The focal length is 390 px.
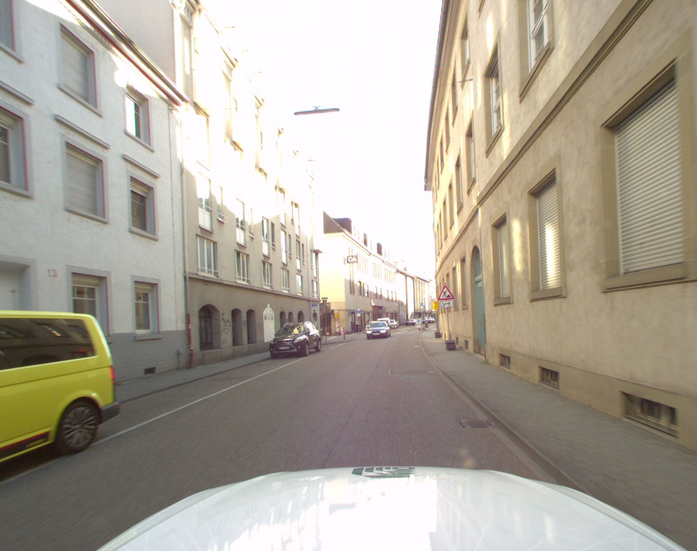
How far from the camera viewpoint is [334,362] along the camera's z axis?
14.6m

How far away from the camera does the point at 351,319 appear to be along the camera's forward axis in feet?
163

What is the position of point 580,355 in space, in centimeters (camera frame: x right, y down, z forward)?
(371, 125, 577)

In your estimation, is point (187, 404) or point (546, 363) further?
point (187, 404)

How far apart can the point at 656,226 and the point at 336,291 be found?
43827 millimetres

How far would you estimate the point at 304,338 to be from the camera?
741 inches

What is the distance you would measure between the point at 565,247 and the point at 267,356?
53.2ft

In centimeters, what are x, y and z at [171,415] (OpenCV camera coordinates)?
(-324, 258, 717)

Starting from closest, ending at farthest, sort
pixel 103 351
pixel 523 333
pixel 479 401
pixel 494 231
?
pixel 103 351, pixel 479 401, pixel 523 333, pixel 494 231

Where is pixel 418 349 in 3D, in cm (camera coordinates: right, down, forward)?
(372, 381, 1960)

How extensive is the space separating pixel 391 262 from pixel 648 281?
73.2 m

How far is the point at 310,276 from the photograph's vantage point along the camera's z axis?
33.2 meters

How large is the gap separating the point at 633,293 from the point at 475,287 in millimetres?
10331

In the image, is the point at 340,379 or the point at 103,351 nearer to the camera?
the point at 103,351

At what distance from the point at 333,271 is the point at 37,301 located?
130 ft

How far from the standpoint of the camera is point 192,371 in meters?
13.8

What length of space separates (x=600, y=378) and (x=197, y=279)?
14.3 m

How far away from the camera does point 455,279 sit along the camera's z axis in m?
19.9

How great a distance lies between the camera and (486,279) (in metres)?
11.4

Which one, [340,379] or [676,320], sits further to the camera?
[340,379]

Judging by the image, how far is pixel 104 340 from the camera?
6.09m

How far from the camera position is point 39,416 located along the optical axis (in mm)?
4691

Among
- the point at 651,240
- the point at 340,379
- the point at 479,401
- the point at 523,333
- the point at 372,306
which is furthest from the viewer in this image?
the point at 372,306
